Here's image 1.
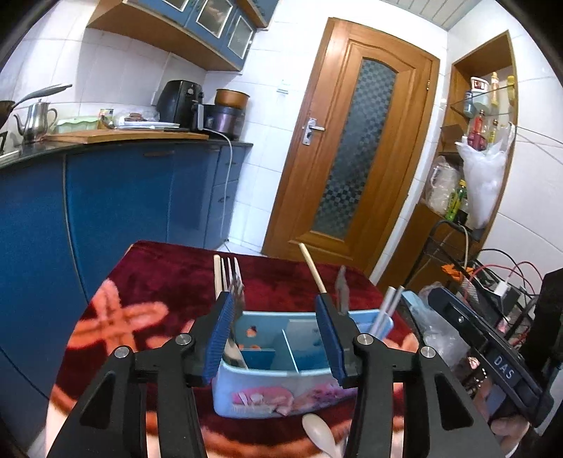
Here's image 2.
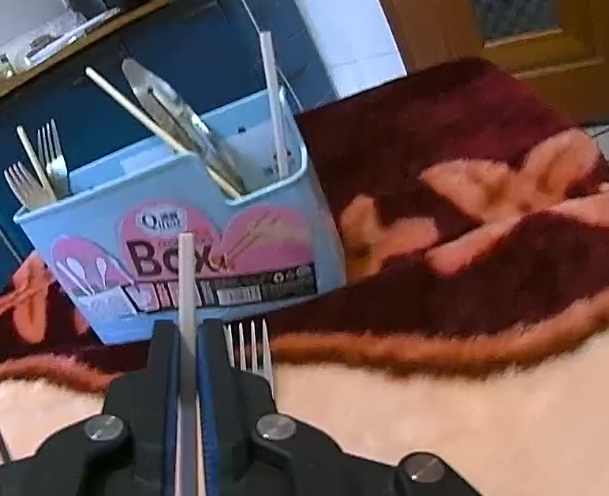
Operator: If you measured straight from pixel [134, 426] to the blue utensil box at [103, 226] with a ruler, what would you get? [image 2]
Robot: About 8.3 in.
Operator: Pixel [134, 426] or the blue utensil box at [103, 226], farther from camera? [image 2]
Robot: The blue utensil box at [103, 226].
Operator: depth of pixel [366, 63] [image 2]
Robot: About 62.5 in.
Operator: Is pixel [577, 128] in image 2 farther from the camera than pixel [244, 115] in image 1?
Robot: No.
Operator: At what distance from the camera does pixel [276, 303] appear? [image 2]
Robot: About 11.7 in.
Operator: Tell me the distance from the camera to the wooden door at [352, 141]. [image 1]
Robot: About 47.8 in.
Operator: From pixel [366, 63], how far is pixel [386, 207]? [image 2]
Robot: About 54.8 in.
